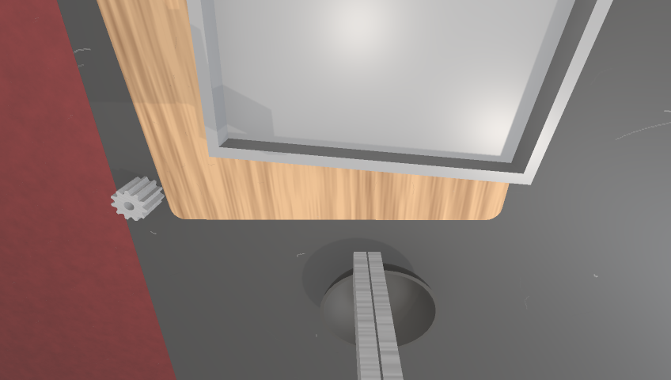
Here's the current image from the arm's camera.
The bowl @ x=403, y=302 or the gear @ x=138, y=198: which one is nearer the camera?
gear
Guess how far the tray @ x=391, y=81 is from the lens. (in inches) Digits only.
6.8
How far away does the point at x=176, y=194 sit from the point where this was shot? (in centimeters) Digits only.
22.3
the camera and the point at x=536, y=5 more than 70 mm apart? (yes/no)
Yes.
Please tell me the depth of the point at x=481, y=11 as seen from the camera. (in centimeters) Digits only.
15.5
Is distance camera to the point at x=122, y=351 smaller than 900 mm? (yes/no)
No.
